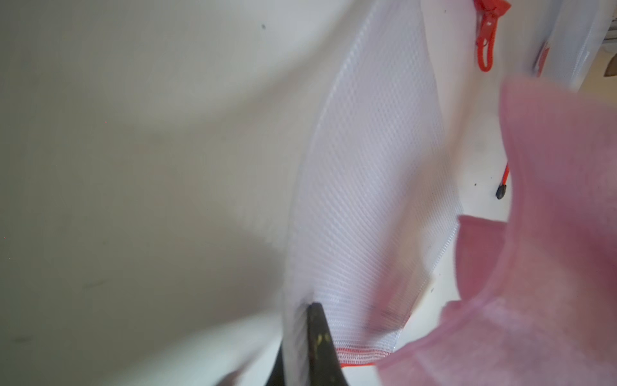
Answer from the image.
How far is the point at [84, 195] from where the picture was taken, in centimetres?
5.0 centimetres
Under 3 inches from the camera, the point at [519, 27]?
nope
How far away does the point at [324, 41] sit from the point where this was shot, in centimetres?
7.0 centimetres
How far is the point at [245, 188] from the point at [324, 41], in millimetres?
52 millimetres
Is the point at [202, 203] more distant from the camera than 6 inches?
nope
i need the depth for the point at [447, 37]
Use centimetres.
11.1 centimetres
